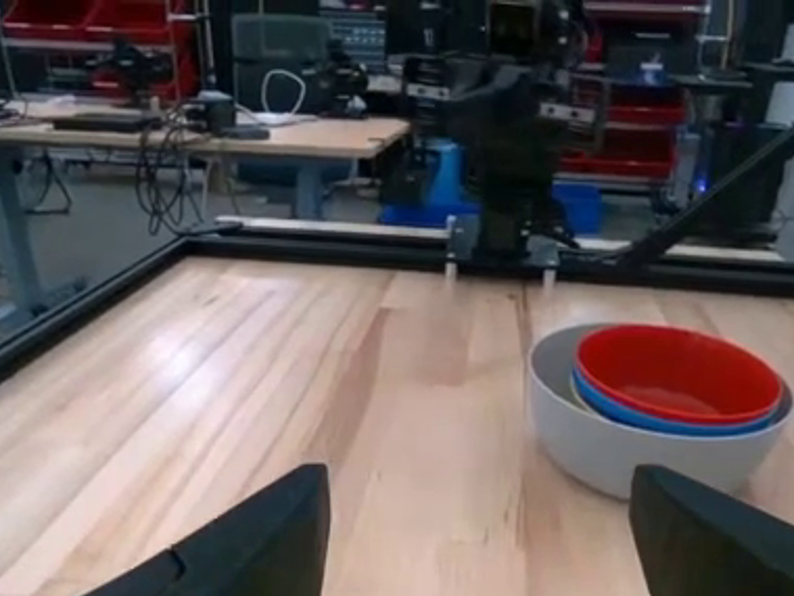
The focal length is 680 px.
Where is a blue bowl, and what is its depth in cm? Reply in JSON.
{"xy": [615, 410], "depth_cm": 37.3}
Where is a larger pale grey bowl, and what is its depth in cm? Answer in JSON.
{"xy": [596, 448], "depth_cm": 38.2}
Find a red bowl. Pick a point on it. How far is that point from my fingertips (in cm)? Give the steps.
Where the fingertips would meet: at (486, 500), depth ≈ 11.0 cm
Red bowl: at (680, 375), depth ≈ 45.2 cm
Ahead = object depth - fingertip depth = 45.2 - 11.0 = 34.2 cm
Right of the fingertips ≈ 16.1 cm
Down from the fingertips ≈ -2.4 cm
Distance = √(ahead² + right² + down²) = √(34.2² + 16.1² + (-2.4)²) = 37.9 cm
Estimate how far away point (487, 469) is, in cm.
42.5
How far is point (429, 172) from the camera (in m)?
2.81
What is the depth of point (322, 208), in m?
2.67
